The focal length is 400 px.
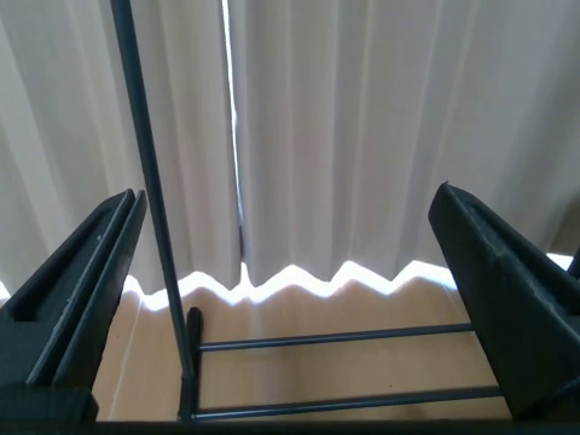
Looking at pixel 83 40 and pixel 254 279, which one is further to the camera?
pixel 254 279

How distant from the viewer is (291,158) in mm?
780

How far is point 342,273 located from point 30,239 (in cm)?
76.1

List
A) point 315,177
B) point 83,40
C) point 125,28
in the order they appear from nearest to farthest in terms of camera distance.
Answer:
point 125,28
point 83,40
point 315,177

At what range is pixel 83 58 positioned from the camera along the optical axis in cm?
65.7

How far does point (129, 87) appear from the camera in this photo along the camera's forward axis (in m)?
0.504

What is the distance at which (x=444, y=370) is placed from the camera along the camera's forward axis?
3.031 feet

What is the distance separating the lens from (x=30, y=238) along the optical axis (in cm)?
85.9

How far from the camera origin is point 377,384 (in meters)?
0.886

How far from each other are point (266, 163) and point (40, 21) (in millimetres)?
458

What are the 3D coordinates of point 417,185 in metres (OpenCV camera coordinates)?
(0.272, -0.070, 0.873)

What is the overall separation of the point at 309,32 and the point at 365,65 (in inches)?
4.67

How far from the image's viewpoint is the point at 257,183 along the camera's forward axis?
0.813 m

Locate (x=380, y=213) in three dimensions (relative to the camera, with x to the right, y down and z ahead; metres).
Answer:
(0.195, -0.010, 0.885)

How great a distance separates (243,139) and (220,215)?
0.190 m

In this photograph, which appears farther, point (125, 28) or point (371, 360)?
point (371, 360)

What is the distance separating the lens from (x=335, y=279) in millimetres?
1074

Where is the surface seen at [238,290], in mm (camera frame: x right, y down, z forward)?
(-137, 191, 1027)

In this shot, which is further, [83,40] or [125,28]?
[83,40]

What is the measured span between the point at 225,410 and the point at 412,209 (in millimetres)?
595

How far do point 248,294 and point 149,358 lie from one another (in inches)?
11.37

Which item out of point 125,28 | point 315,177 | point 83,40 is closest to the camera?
point 125,28

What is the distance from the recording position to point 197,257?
90.1cm
